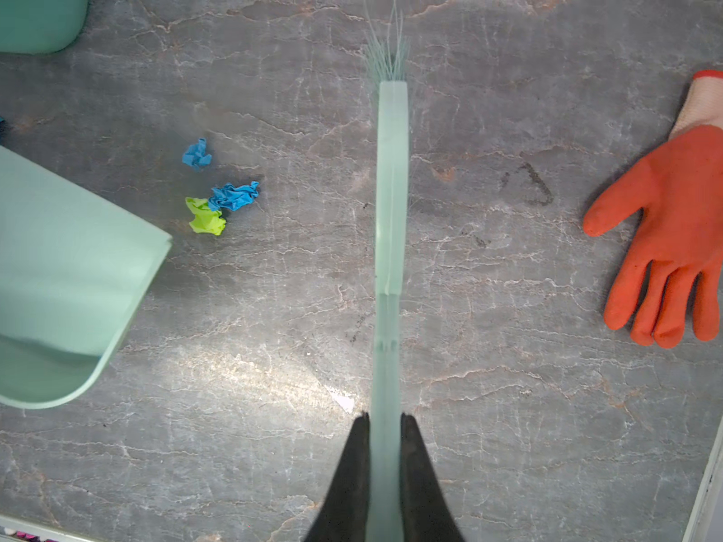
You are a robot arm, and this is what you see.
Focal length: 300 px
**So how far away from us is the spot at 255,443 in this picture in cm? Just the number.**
30.0

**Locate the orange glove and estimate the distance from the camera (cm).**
680,212, 23.2 centimetres

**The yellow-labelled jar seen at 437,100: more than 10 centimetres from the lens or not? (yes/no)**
no yellow-labelled jar visible

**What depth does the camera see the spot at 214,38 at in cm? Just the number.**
27.3

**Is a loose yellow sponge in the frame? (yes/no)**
no

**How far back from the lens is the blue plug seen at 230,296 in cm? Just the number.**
no blue plug in this image

